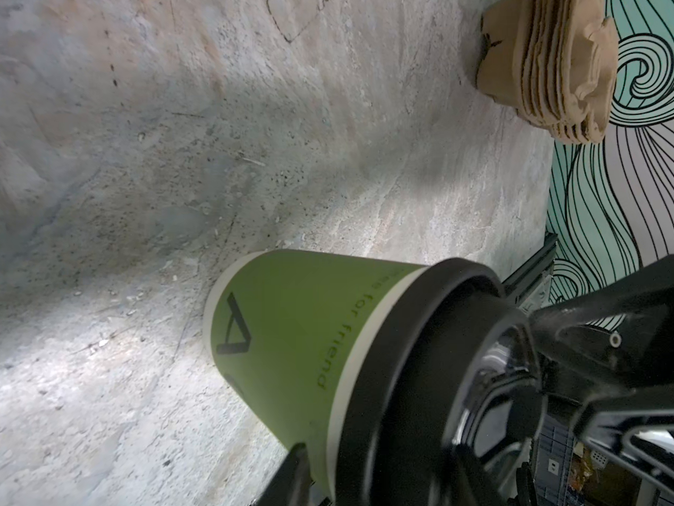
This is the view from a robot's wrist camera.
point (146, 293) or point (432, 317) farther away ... Point (146, 293).
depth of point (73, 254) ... 5 inches.
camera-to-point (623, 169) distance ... 20 inches.
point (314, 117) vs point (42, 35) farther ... Point (314, 117).
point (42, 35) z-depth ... 5 inches.
